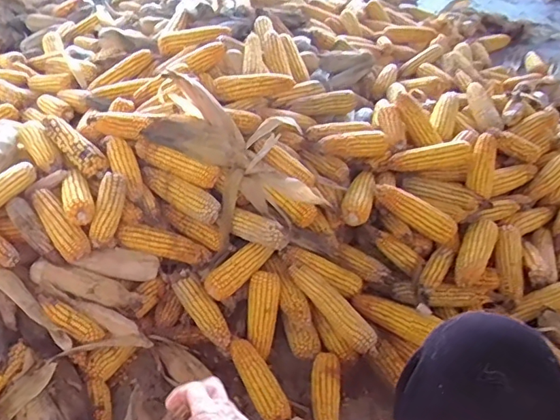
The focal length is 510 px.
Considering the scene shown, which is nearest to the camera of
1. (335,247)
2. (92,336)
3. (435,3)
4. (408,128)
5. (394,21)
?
(92,336)

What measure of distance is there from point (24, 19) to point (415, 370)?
191.9 cm

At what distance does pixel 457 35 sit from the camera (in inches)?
79.14

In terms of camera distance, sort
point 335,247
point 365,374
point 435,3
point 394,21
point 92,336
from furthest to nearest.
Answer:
1. point 435,3
2. point 394,21
3. point 335,247
4. point 365,374
5. point 92,336

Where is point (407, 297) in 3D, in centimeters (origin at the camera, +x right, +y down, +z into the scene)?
(24.8, 17.2, 100.3)

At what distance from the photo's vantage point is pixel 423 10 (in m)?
2.294

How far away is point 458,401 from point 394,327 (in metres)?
0.503

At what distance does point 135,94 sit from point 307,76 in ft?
1.440

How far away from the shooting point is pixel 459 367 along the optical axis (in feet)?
1.473

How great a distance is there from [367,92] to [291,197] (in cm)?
61.9

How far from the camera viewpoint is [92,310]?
0.850m

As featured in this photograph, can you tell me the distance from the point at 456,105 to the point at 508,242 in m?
0.440

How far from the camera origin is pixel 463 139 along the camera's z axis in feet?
3.842

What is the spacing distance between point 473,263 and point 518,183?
332mm

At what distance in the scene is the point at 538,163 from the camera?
1266mm

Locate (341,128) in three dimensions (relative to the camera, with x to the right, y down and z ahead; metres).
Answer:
(0.130, -0.175, 1.111)

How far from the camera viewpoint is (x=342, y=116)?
1.248 meters

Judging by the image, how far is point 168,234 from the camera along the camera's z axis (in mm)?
936

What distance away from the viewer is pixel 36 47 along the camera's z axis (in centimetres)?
163.9

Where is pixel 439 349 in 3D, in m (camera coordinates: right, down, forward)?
(0.146, 0.129, 0.473)

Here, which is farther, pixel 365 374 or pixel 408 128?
pixel 408 128

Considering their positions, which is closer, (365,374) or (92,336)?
(92,336)

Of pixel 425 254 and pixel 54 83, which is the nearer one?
pixel 425 254
